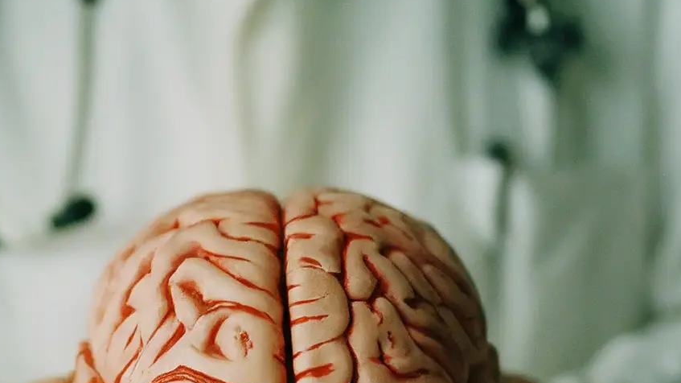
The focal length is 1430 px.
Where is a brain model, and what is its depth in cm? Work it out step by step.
Position in the image: (284, 367)
Edges: (74, 382), (494, 355)
Span in pixels = √((494 - 74)² + (382 - 355)²) = 421 px
Physical span ≈ 14.0 cm
Distance from the camera = focal length · physical span / span in pixels = 1430 · 14.0 / 421 = 47.6 cm
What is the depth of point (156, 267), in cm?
49.5
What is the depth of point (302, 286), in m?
0.470
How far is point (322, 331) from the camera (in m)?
0.459
